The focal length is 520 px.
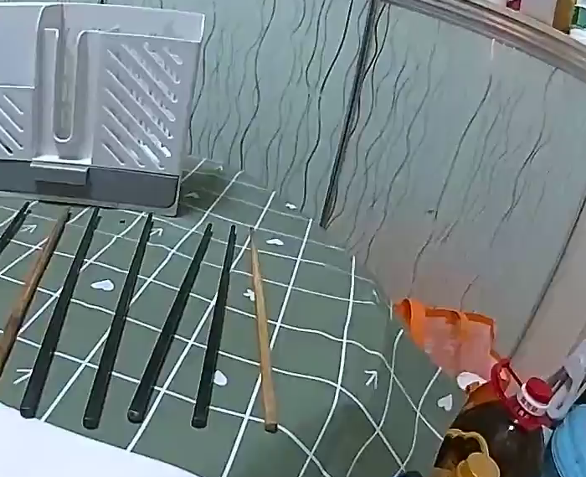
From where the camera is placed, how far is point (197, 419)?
25.1 cm

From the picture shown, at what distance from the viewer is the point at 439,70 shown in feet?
2.524

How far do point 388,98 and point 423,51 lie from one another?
0.323 ft

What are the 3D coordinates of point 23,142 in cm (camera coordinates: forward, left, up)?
(40.5, 22.9, 9.3)

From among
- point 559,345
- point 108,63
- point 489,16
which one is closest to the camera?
point 108,63

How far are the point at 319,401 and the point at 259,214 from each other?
10.31 inches

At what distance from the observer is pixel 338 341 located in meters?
0.350

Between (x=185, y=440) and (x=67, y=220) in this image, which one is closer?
(x=185, y=440)

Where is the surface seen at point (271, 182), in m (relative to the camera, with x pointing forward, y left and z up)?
(0.892, 0.035, 0.097)

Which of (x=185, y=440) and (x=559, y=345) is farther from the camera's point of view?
(x=559, y=345)

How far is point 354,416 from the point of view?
0.307m

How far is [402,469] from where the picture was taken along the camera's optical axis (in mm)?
343

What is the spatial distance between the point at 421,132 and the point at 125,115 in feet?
1.742

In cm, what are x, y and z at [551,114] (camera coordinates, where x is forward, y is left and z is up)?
(76.6, -43.5, 22.0)

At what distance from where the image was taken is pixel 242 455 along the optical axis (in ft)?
0.789

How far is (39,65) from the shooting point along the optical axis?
383 mm

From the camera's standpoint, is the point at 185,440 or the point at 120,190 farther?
the point at 120,190

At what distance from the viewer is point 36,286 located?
12.38 inches

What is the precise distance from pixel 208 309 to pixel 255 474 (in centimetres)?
13.2

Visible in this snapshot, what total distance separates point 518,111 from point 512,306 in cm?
34.9

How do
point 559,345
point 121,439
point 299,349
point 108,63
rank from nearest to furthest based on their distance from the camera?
point 121,439, point 299,349, point 108,63, point 559,345

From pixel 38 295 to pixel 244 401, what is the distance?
0.505 feet

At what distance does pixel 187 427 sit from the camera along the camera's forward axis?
0.810 feet
